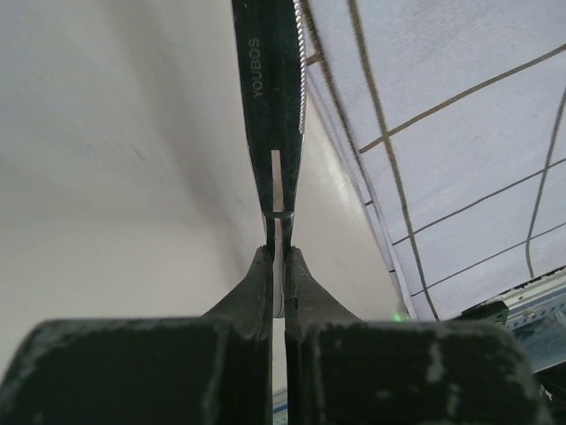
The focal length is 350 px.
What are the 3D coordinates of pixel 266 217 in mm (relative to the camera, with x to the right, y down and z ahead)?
(-7, 1, 119)

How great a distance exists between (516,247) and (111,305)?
0.276 meters

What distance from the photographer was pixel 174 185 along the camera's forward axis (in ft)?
0.445

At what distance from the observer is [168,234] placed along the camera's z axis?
0.504 feet

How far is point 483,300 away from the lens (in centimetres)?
31.8

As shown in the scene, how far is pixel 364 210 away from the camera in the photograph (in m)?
0.177

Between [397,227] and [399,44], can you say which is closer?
[399,44]

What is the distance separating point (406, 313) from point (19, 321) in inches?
10.63

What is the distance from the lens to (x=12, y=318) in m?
0.168

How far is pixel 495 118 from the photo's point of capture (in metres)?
0.153

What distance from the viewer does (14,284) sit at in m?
0.152

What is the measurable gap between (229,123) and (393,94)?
63 mm

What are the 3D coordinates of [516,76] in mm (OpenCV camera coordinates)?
(94, -56, 139)

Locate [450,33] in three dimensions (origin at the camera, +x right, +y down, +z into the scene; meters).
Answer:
(0.057, -0.062, 0.118)

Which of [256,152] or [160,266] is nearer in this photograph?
[256,152]

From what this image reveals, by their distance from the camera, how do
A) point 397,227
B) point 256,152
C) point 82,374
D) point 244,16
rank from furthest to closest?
point 397,227, point 256,152, point 244,16, point 82,374

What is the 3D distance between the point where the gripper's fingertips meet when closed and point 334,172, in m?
0.044

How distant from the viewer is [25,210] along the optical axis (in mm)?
126

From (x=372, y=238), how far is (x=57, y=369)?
182 millimetres

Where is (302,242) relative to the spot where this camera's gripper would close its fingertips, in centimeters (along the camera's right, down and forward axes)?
(1.1, -0.3, 3.4)

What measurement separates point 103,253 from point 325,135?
0.110 m

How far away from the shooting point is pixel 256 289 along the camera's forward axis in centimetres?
9.7

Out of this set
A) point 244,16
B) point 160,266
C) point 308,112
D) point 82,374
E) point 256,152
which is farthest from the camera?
point 160,266

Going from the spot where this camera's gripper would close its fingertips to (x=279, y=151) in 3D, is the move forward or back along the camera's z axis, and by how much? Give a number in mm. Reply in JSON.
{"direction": "back", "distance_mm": 52}

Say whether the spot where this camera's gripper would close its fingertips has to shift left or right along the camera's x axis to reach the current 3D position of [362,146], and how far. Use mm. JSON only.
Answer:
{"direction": "right", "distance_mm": 34}
